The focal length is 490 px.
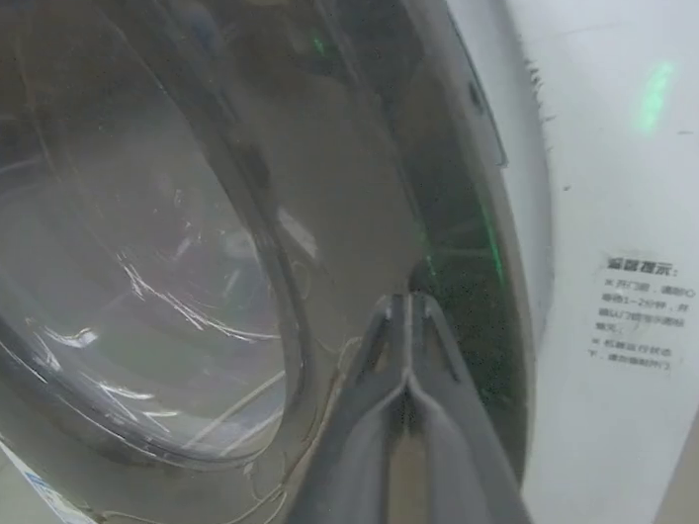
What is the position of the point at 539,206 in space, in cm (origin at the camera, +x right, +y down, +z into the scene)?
(6.7, -2.0, 16.7)

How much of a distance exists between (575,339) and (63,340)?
0.348 meters

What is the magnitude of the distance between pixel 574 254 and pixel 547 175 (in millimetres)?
30

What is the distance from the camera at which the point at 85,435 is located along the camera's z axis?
34.3 centimetres

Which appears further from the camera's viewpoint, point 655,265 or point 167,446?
point 167,446

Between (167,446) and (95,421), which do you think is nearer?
(167,446)

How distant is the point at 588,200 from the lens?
154 mm

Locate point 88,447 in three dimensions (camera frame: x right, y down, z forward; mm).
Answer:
(-178, 127, 340)

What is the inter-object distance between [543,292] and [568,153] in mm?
51

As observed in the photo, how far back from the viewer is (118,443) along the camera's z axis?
33.2cm

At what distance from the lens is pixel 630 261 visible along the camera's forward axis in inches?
6.17

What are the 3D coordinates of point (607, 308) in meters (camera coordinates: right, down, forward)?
(0.094, 0.017, 0.168)

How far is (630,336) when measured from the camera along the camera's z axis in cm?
16.9

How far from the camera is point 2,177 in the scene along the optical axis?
1.079 feet

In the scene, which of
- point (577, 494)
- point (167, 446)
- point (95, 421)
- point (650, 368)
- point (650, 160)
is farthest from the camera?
point (95, 421)

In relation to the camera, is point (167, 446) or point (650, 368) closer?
point (650, 368)

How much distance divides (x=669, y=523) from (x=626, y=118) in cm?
61.1

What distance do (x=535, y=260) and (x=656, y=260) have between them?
0.132 feet

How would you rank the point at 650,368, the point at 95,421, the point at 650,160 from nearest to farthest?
the point at 650,160, the point at 650,368, the point at 95,421

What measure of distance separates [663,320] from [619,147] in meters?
0.066

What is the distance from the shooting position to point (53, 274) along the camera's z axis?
35.7cm

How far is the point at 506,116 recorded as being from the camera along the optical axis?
0.527 feet

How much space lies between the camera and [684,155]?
135 millimetres
